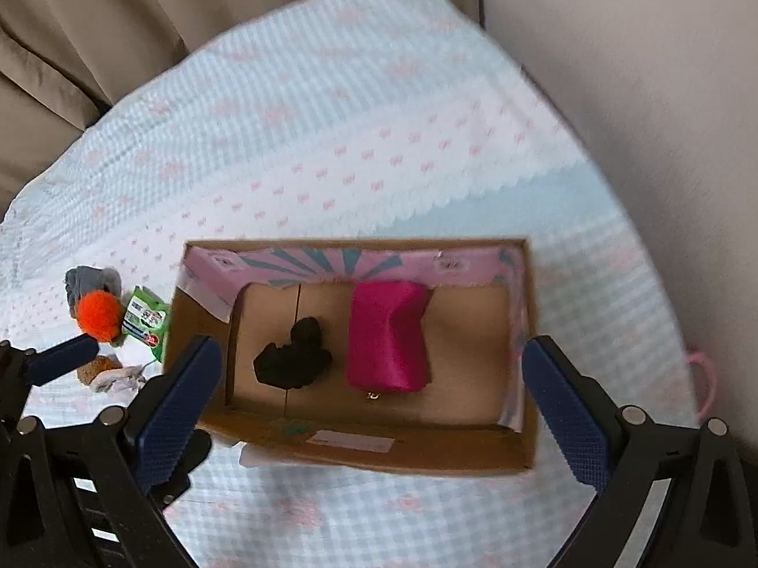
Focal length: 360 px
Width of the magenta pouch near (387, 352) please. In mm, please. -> about 68 mm
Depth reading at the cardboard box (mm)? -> about 284 mm
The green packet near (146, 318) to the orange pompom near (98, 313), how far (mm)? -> about 88 mm
